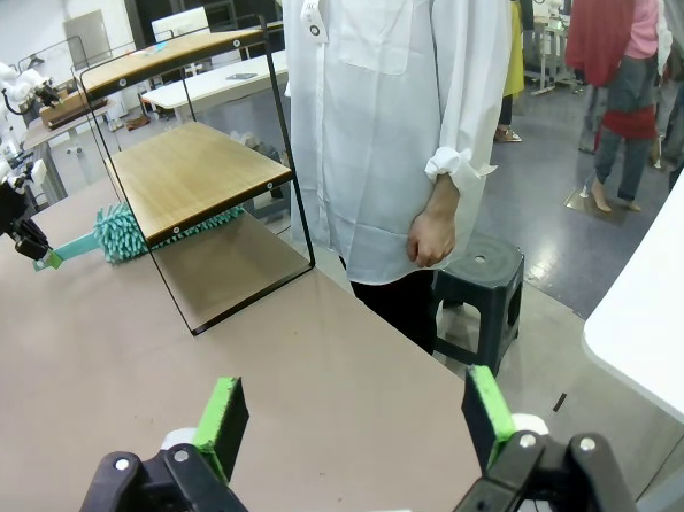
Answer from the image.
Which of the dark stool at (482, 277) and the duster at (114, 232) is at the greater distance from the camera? the dark stool
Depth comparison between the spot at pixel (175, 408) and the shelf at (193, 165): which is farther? the shelf at (193, 165)
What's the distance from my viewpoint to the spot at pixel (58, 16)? approx. 3.82 meters
